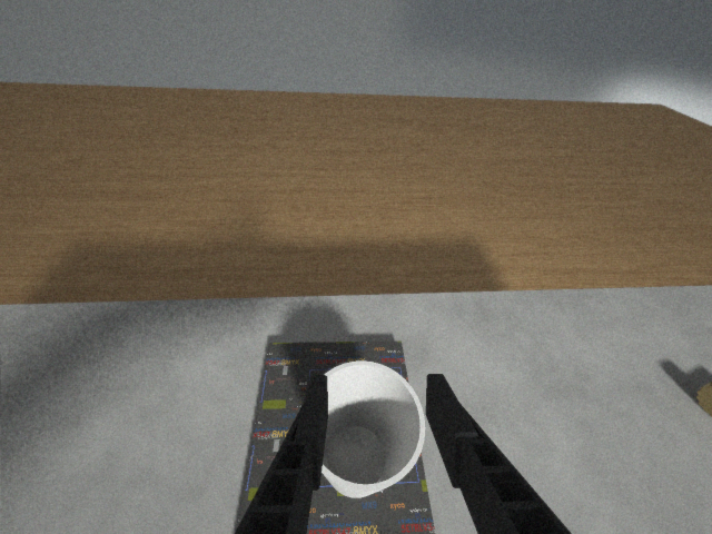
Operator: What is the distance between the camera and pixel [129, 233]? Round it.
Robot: Maybe 70 inches.
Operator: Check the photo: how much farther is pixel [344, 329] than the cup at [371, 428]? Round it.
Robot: By about 4 inches.
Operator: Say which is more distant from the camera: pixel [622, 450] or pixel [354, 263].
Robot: It's pixel [354, 263].
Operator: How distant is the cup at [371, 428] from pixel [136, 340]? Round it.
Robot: approx 10 inches
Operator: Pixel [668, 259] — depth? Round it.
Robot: I'd estimate 73 inches.
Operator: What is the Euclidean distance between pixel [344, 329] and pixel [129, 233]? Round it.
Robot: Roughly 76 inches in a straight line.
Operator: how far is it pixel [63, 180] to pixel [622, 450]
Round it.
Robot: They're about 118 inches apart.
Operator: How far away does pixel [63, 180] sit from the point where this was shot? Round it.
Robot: Somewhere near 84 inches.
